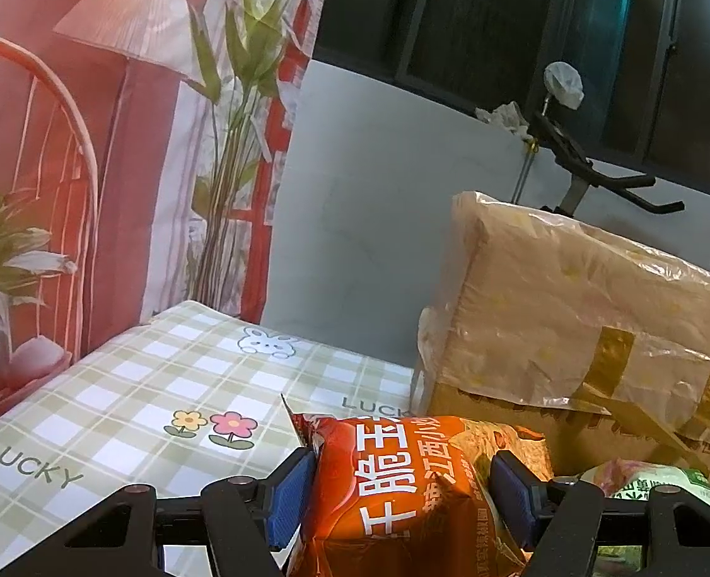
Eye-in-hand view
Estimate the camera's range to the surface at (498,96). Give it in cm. That's 176.4 cm.
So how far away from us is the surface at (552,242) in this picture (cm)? It's roughly 29.2 cm from the lens.
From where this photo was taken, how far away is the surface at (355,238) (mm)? Looks like 1433 mm.
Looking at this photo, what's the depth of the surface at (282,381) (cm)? The camera is 48.4 cm from the surface at (282,381).
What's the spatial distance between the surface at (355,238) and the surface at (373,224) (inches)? 3.1 in
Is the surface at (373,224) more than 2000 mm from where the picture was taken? No.
